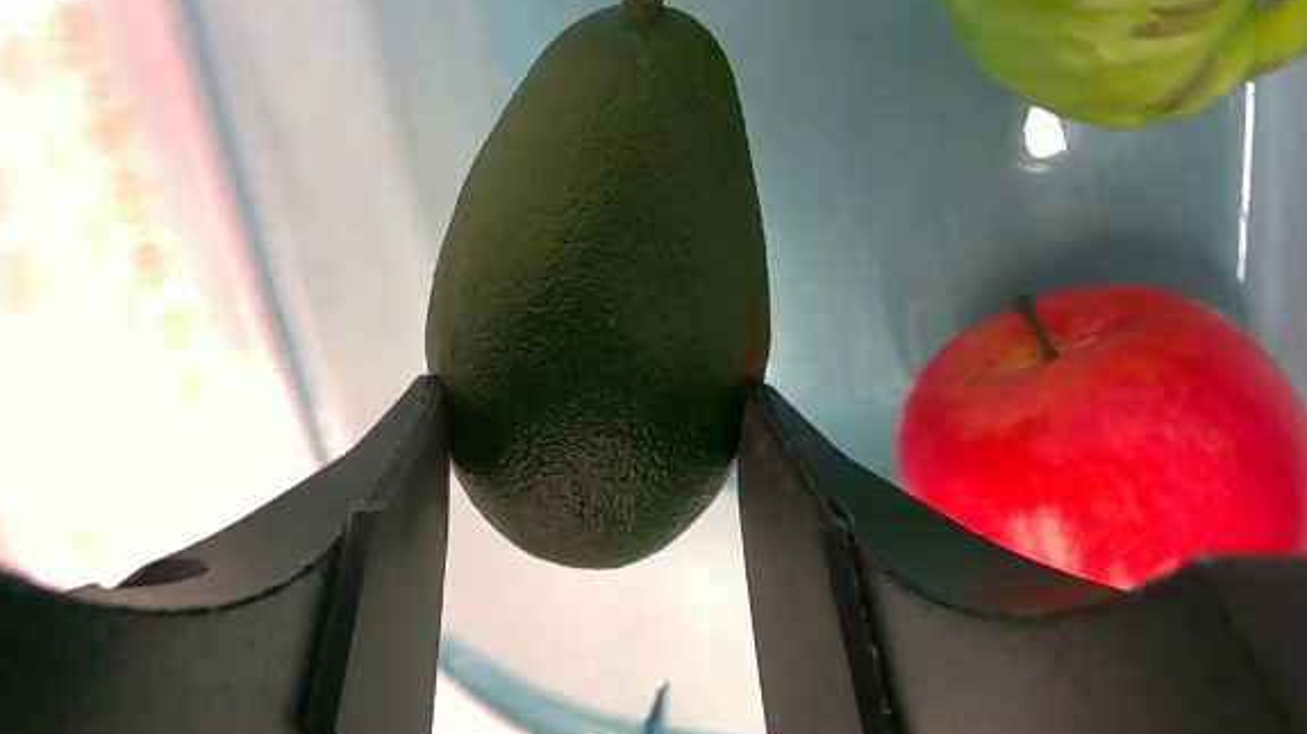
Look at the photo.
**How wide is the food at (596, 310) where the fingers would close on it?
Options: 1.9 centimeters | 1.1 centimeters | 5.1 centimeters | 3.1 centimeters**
5.1 centimeters

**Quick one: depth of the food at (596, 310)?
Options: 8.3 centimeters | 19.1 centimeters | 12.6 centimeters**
12.6 centimeters

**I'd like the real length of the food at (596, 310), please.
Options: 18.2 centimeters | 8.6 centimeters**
8.6 centimeters

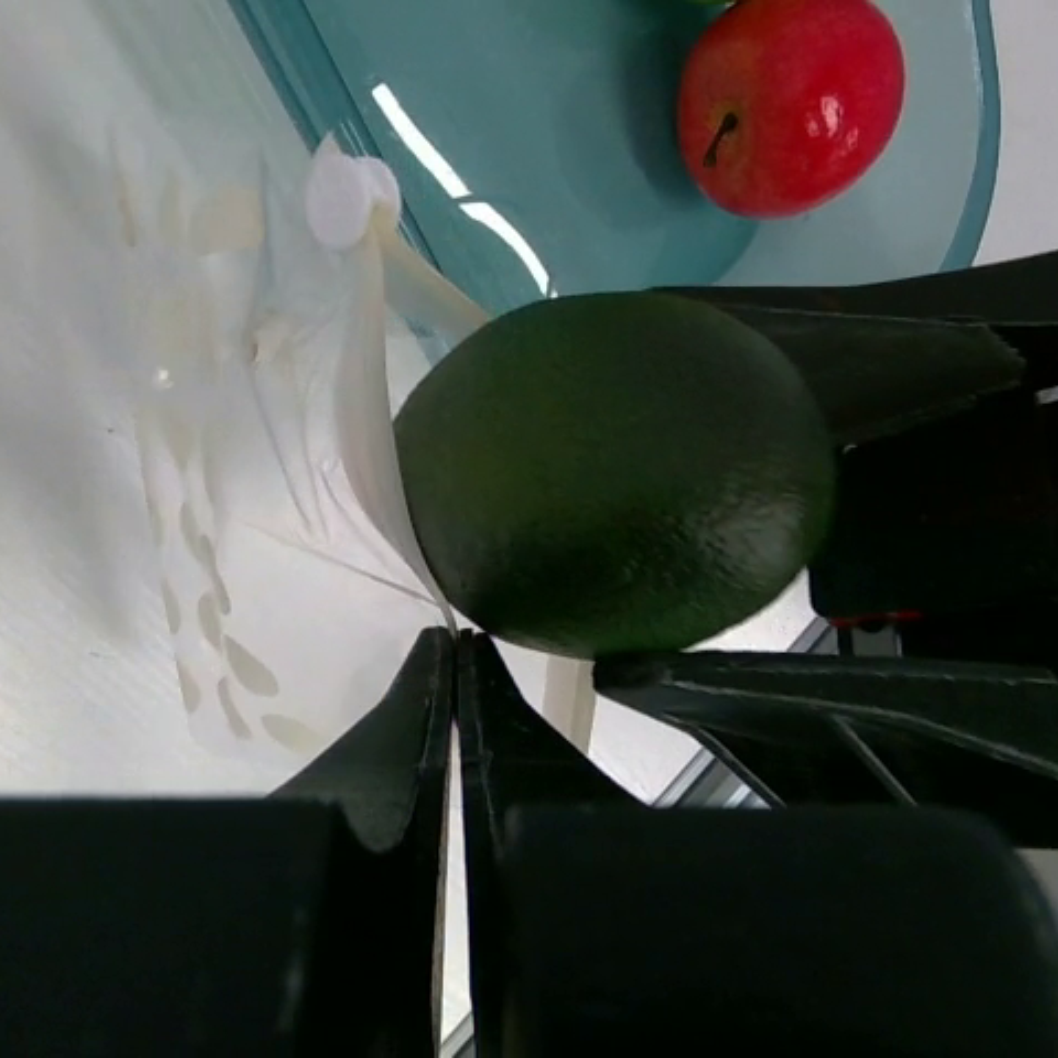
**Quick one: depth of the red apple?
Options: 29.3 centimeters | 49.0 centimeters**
29.3 centimeters

